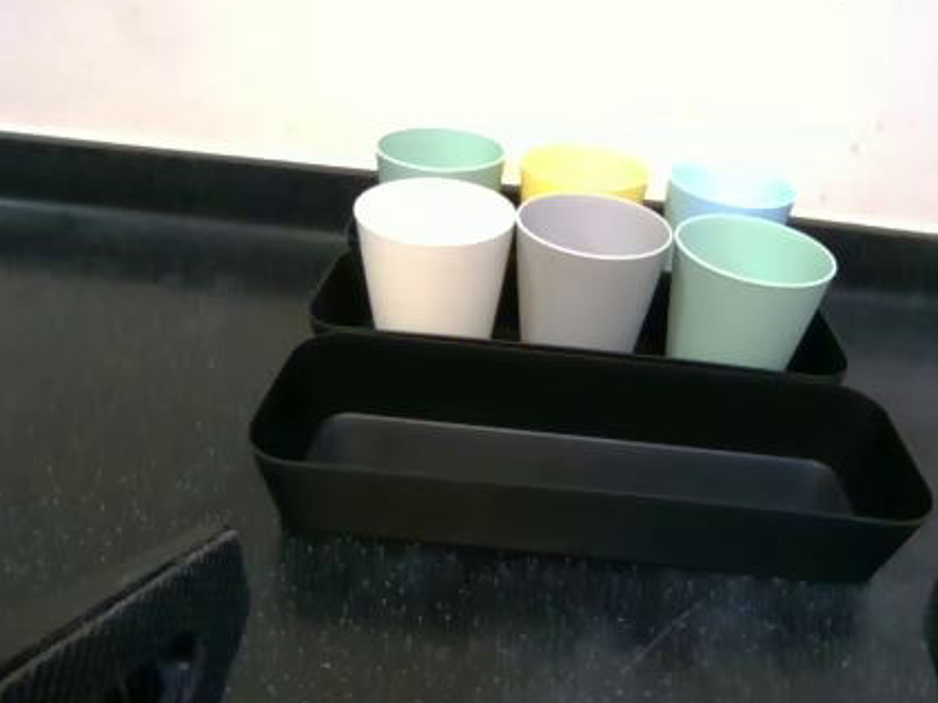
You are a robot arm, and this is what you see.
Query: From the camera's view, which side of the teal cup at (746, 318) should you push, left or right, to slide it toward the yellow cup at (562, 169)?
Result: Right.
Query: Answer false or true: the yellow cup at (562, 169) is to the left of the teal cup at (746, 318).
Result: True.
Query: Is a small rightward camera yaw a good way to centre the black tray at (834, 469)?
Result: Yes.
